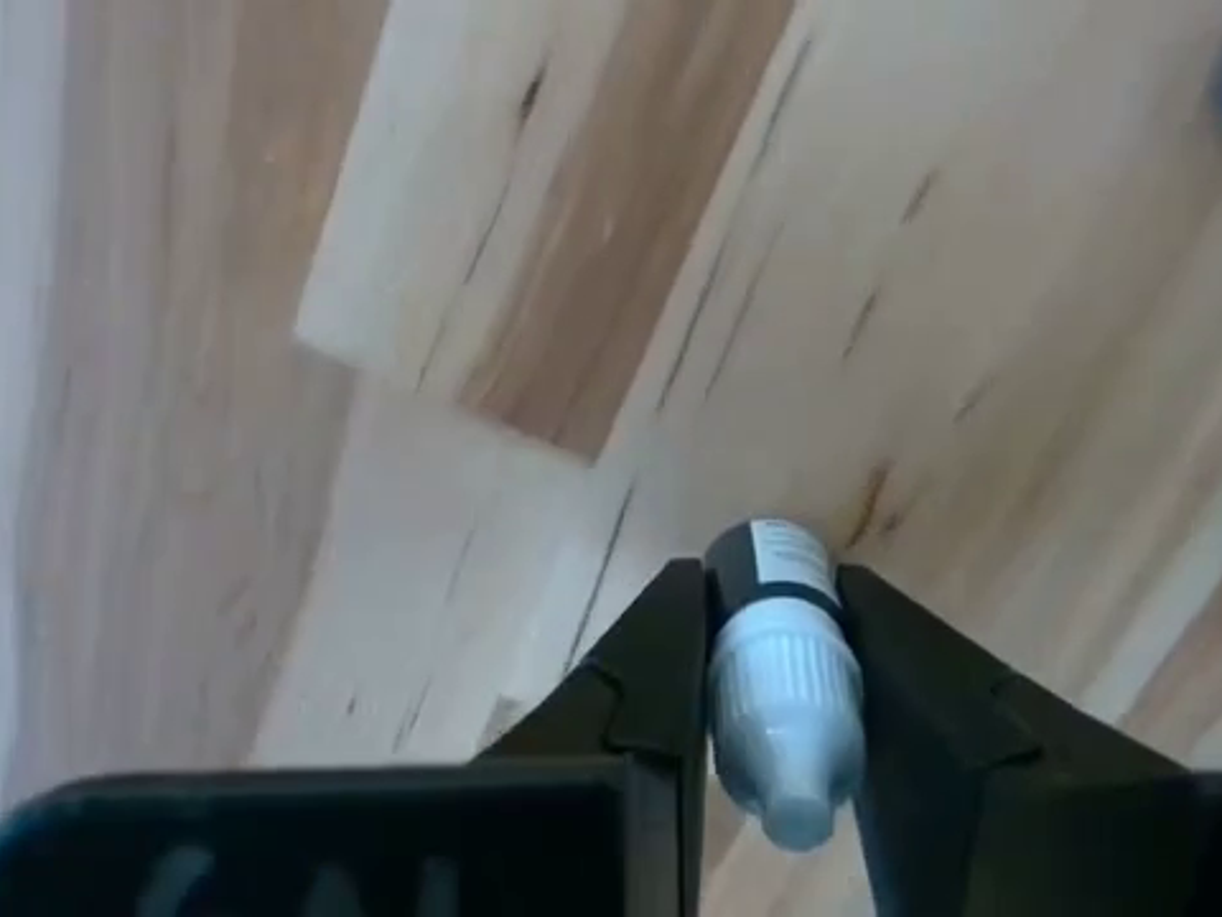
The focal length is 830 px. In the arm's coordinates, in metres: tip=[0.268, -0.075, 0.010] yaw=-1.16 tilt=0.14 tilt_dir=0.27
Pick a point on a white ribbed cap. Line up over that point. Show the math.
White ribbed cap: at (787, 727)
Where the gripper would land: (787, 609)
Offset right in the image ≈ -0.004 m
Offset up in the image ≈ 0.002 m
Image right, in the arm's axes = (cos(yaw), sin(yaw)) = (cos(-1.16), sin(-1.16)) = (0.399, -0.917)
Image up, in the arm's axes = (-sin(yaw), cos(yaw)) = (0.917, 0.399)
Move = offset right × image right + offset up × image up = -0.004 × (0.399, -0.917) + 0.002 × (0.917, 0.399) = (0.000, 0.004) m
Goal = tip + move = (0.268, -0.075) + (0.000, 0.004) = (0.268, -0.071) m
Distance to move = √(0.000² + 0.004²) = 0.004 m
Lined up before the move (within 0.02 m)? 0.004 < 0.02, so yes
